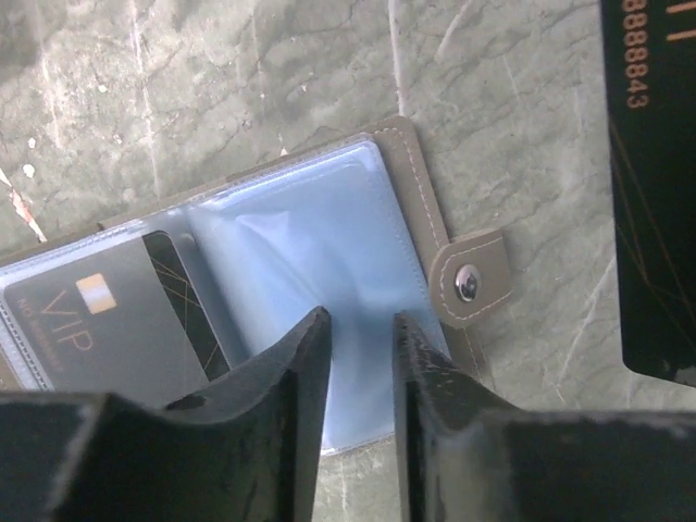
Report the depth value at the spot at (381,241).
About 14.5cm.
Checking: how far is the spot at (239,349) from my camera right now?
About 15.3cm.
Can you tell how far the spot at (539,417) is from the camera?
About 3.3cm.
